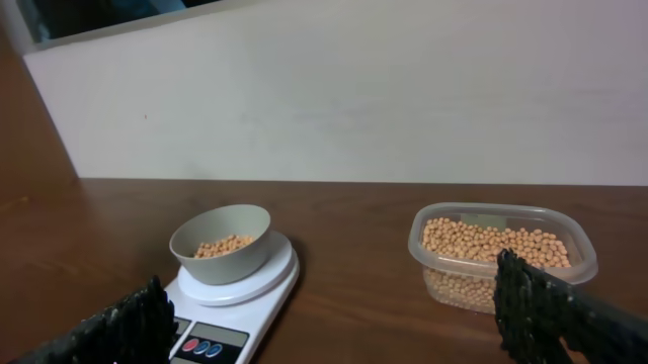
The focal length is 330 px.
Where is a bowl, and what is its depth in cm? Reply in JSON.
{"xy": [237, 218], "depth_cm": 44.7}
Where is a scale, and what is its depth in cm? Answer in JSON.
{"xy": [226, 312], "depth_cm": 35.0}
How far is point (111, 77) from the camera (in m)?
0.785
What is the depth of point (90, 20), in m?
0.822
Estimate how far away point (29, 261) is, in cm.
56.1
